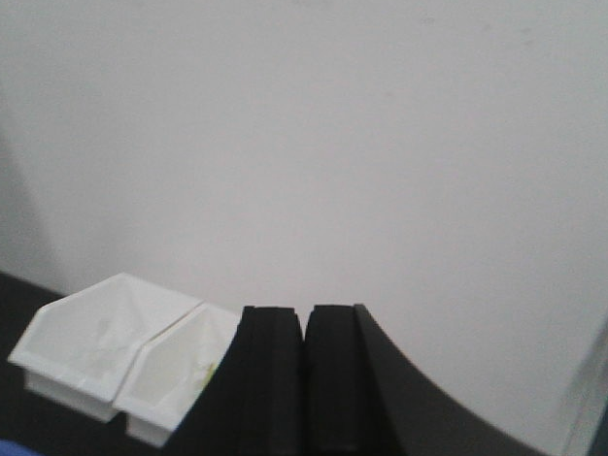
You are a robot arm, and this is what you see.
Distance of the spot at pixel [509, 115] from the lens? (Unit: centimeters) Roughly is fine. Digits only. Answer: 71
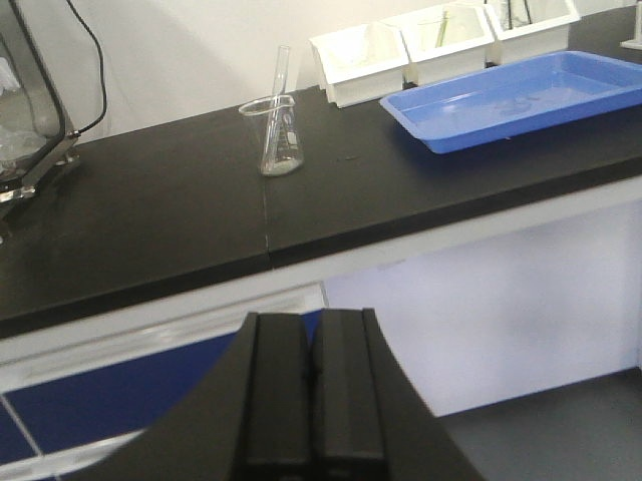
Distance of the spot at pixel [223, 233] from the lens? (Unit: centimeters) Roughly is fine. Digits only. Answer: 58
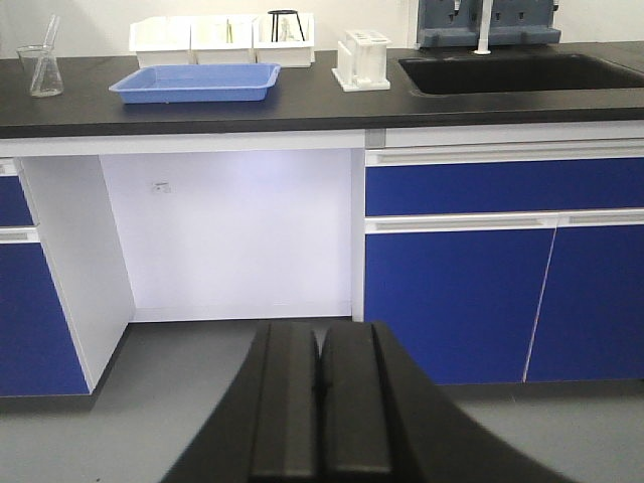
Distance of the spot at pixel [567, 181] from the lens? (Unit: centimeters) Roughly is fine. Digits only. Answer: 97
